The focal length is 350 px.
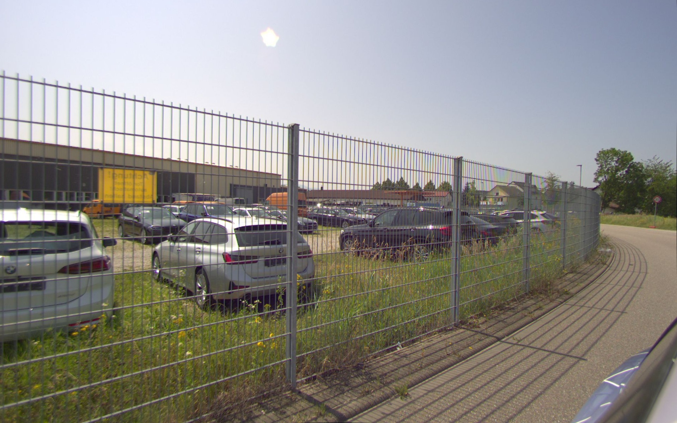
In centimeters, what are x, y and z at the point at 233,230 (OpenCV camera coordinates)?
(-71, 16, 249)

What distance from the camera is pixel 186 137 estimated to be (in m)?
2.26

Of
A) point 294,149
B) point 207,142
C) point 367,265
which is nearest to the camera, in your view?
point 207,142

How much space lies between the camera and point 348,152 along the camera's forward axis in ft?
10.5

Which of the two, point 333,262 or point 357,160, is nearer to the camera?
point 357,160

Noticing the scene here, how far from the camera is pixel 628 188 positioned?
258 feet

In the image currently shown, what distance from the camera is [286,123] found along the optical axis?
108 inches

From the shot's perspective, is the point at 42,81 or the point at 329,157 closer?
the point at 42,81

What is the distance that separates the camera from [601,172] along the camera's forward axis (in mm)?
79372

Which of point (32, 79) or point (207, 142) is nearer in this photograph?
point (32, 79)

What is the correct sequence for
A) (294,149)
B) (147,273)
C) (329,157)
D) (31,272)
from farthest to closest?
(147,273)
(31,272)
(329,157)
(294,149)

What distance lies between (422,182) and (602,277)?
6.73 m

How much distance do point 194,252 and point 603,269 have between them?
32.0 ft

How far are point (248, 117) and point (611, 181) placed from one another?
10000 cm

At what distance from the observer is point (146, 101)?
84.4 inches

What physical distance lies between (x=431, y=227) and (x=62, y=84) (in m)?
3.42

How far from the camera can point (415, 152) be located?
388cm

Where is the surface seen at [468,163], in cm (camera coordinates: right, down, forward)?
(176, -56, 460)

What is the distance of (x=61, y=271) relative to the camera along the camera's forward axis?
3.66 metres

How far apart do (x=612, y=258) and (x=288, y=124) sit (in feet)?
39.9

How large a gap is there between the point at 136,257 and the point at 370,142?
1013 cm

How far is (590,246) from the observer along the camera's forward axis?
1035cm

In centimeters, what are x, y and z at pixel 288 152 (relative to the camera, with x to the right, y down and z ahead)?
(-37, -43, 284)
